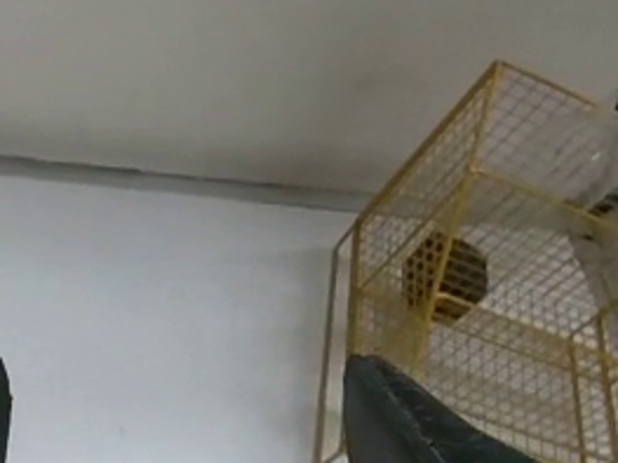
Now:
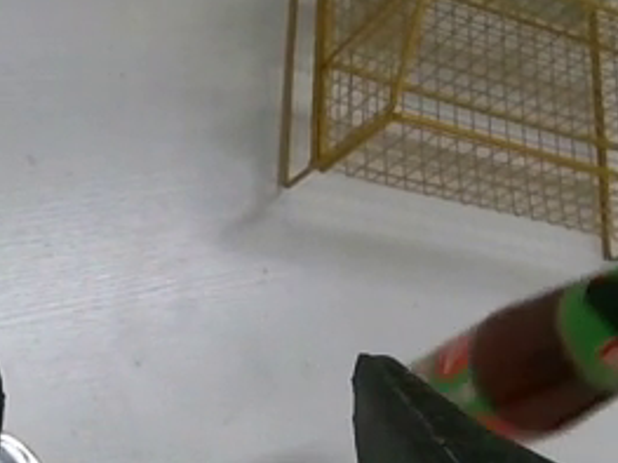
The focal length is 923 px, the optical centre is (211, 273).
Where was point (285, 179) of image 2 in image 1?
[318, 462]
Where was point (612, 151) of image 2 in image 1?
[590, 457]
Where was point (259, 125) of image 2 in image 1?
[298, 417]
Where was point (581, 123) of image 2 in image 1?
[561, 432]
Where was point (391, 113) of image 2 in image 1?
hidden
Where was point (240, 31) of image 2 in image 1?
[286, 344]
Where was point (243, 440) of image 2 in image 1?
out of view
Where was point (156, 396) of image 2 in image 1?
out of view
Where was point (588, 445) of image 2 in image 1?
out of view
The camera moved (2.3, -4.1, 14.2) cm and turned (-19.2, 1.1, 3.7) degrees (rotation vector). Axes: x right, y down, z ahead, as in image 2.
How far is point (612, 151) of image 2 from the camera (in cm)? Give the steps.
In image 1: (590, 457)
Lens distortion: small
Without the rotation = (590, 457) rotated by (19.2, -1.1, -3.7) degrees = (568, 120)
Parallax in x = 568 - 612 = -44 px
Pixels from centre = 568 - 211 = 357 px
Depth = (focal length * move right - pixels from centre * move ahead) / parallax = (923 * 2.3 - 357 * 14.2) / (-44) = (2122.9 - 5069.4) / (-44) = -2946.5 / (-44) = 67.0 cm
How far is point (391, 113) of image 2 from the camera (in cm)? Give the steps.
In image 1: hidden, so can't triangulate
Depth ~ 46.1 cm
